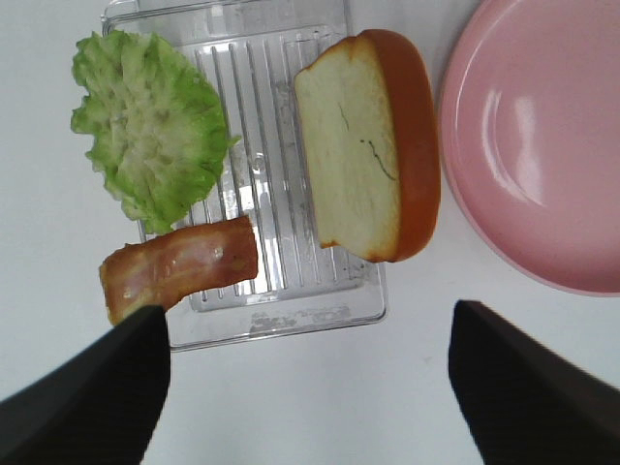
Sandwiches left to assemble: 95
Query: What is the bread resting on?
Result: The bread is resting on a clear ridged tray.
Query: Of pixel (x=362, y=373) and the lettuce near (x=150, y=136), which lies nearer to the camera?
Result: The lettuce near (x=150, y=136), by the look of it.
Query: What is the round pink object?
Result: A plate or shallow bowl
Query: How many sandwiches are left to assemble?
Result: There are 95 sandwiches left to assemble.
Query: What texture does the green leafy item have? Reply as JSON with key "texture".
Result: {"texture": "ruffled"}
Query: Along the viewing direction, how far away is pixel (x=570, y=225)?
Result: About 31.1 centimeters.
